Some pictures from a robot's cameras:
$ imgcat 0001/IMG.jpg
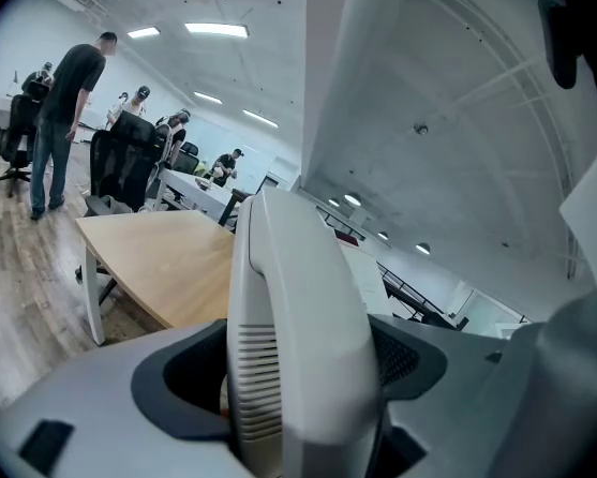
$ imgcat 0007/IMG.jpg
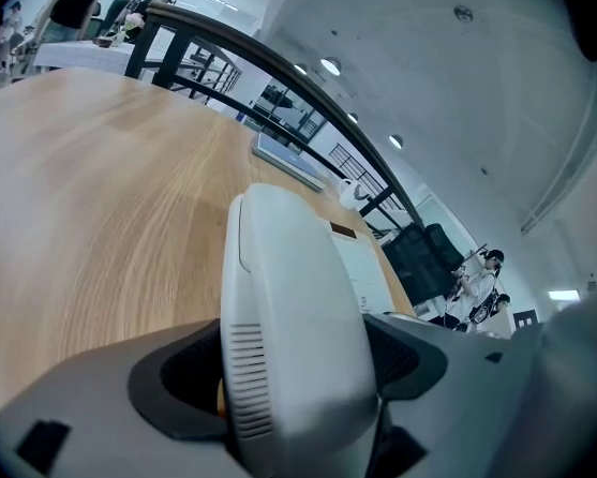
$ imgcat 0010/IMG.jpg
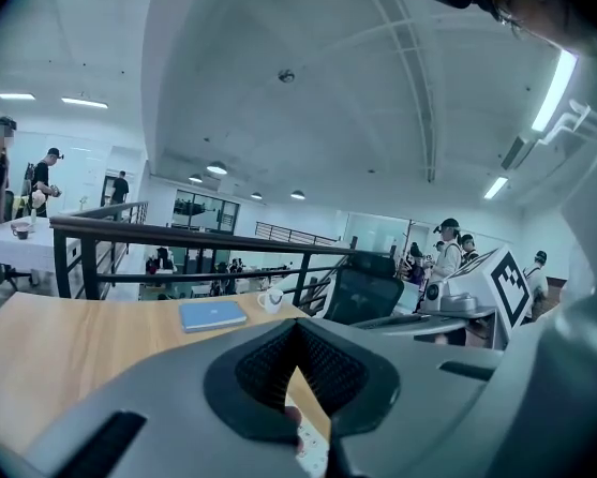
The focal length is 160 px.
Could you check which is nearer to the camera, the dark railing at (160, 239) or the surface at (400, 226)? The dark railing at (160, 239)
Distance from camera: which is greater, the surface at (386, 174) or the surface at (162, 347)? The surface at (386, 174)
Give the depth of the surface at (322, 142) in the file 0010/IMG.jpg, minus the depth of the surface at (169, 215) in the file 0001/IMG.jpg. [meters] 2.85m
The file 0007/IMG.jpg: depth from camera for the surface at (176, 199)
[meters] ~0.15m
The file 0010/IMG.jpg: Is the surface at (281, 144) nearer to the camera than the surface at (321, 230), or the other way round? The surface at (281, 144)
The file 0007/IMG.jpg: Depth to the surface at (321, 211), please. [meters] ~0.38m
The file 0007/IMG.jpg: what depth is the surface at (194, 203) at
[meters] ~0.16m
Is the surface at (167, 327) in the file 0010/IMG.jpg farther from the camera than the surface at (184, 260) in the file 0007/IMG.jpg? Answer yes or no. Yes
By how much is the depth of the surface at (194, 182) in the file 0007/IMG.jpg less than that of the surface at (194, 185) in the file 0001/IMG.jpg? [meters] 1.39m
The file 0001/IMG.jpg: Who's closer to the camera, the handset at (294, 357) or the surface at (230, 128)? The handset at (294, 357)
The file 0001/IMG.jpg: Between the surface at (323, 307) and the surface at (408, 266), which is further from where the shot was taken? The surface at (408, 266)
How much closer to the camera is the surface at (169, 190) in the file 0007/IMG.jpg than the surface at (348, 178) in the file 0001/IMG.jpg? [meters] 4.95m
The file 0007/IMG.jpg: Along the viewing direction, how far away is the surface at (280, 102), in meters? ~4.82m
